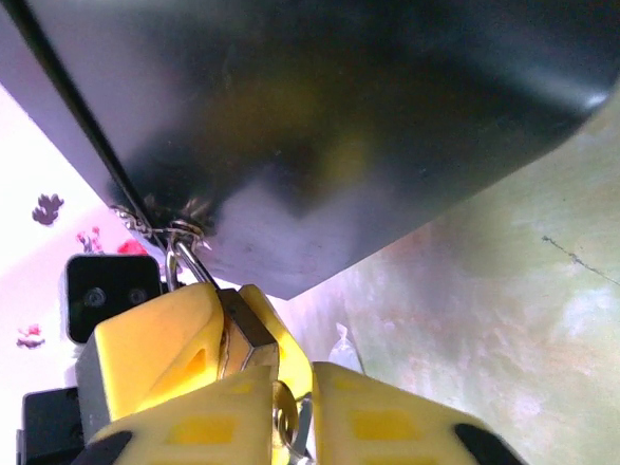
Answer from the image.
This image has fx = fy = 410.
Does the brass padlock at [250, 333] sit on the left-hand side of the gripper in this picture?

yes

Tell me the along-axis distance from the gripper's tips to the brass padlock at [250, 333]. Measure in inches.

Something like 0.4 in.

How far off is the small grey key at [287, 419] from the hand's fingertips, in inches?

About 1.3 in from the small grey key at [287, 419].

